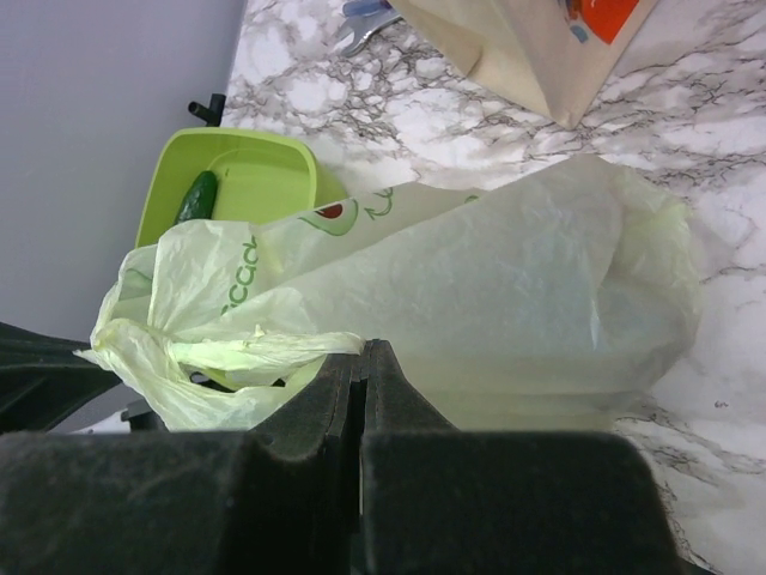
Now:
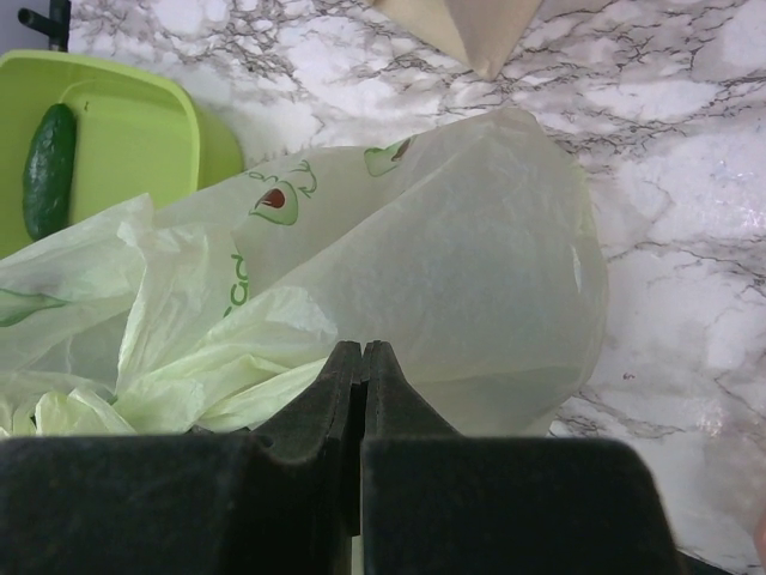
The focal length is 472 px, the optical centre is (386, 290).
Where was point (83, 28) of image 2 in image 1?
[232, 114]
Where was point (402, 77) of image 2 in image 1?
[491, 132]
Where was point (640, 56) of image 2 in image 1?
[715, 99]
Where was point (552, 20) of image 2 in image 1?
[627, 76]
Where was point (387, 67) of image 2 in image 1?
[477, 125]
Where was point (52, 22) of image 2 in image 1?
[210, 111]
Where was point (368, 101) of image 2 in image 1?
[460, 154]
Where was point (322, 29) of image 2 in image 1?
[423, 99]
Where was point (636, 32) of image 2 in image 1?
[709, 79]
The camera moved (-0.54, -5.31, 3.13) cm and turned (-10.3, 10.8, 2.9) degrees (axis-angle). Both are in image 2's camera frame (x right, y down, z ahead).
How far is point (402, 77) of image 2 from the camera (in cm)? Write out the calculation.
In image 1: (491, 132)
Lens distortion: small
With the camera's turn undone = (491, 132) rotated by (10.3, -10.8, -2.9) degrees = (394, 32)
Parallax in y = 32 − 77 = -45 px
Pixels from centre = 32 − 290 = -258 px
Depth = (focal length × move down − pixels from centre × move ahead) / parallax = (472 × (-5.31) − (-258) × 3.13) / (-45) = (-2506.32 − (-807.54)) / (-45) = -1698.78 / (-45) = 37.8 cm
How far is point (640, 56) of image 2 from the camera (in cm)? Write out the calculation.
In image 1: (715, 99)
Lens distortion: small
With the camera's turn undone = (715, 99) rotated by (10.3, -10.8, -2.9) degrees = (608, 4)
Parallax in y = 4 − 56 = -52 px
Pixels from centre = 4 − 290 = -286 px
Depth = (focal length × move down − pixels from centre × move ahead) / parallax = (472 × (-5.31) − (-286) × 3.13) / (-52) = (-2506.32 − (-895.18)) / (-52) = -1611.14 / (-52) = 31.0 cm
